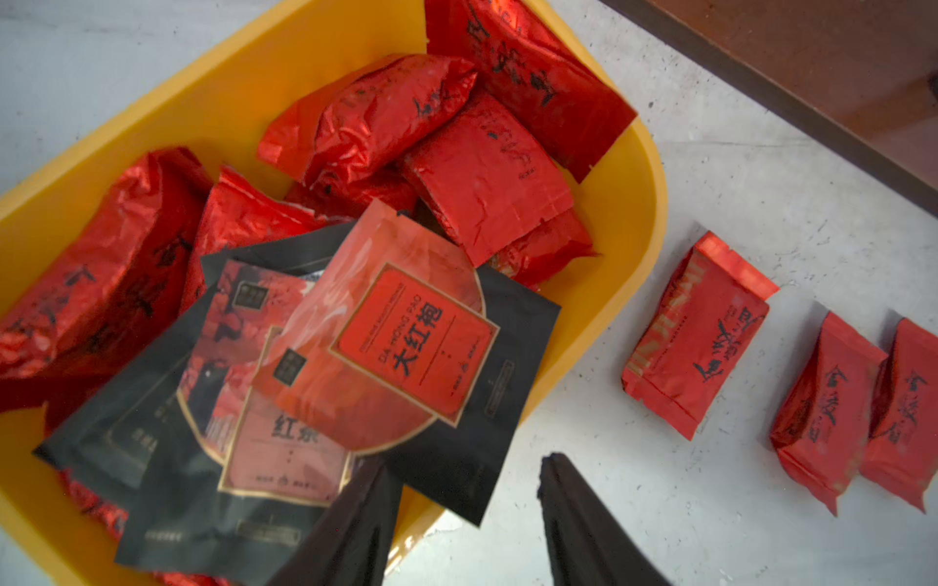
- To bring the box seen at (213, 108) to the middle of the view, should the viewport pan left or right?
1. right
2. left
- 2
- If the box seen at (213, 108) were pushed to the right in the image, would it end up nearer the photo's centre?
1. no
2. yes
- 2
